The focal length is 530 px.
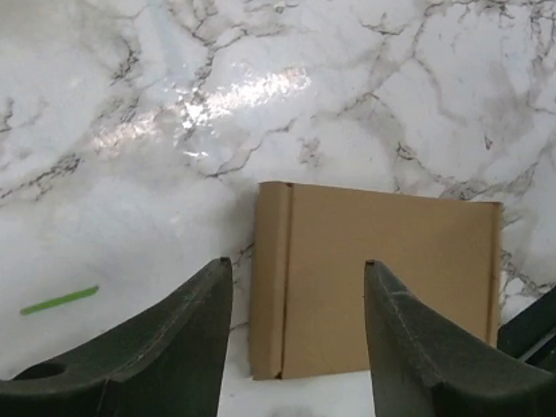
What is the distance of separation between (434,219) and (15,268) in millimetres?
183

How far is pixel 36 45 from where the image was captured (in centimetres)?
21.3

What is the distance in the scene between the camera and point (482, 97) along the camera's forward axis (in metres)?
0.323

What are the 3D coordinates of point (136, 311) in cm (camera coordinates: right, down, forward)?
(-5.8, 4.2, 22.2)

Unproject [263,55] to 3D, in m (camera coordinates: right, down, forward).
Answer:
(-0.007, -0.074, 0.257)

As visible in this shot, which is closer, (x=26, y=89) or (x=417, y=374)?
(x=417, y=374)

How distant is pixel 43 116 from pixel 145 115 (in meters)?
0.039

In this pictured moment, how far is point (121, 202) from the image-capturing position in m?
0.223

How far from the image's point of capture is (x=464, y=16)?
322mm

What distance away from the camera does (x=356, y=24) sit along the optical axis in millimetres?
284

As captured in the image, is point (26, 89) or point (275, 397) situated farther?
point (275, 397)

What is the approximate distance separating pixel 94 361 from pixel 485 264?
0.234 meters

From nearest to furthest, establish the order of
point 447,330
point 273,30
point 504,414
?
point 504,414
point 447,330
point 273,30

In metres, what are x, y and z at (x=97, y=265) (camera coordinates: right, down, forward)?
(-0.072, 0.023, 0.217)

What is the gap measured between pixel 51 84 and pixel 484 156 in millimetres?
242

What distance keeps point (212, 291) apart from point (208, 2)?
0.169 m

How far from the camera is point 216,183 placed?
0.241 meters

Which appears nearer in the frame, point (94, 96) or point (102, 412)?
point (102, 412)

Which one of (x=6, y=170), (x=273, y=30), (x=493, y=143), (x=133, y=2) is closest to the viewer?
(x=6, y=170)

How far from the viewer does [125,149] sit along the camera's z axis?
0.225m

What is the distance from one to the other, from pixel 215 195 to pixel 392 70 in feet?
0.421

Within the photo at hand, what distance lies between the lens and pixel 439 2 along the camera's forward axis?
1.028ft

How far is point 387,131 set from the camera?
28.7cm
